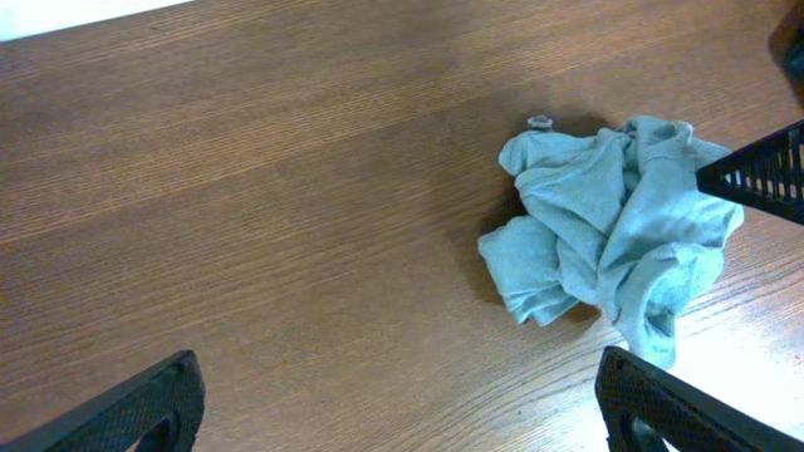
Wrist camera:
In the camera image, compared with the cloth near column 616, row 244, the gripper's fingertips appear lower.
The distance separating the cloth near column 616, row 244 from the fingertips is 8.8 in.
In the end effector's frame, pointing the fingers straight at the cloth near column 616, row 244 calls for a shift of 5.5 in to the right and 2.2 in down.
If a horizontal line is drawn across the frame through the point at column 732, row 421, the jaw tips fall above it.
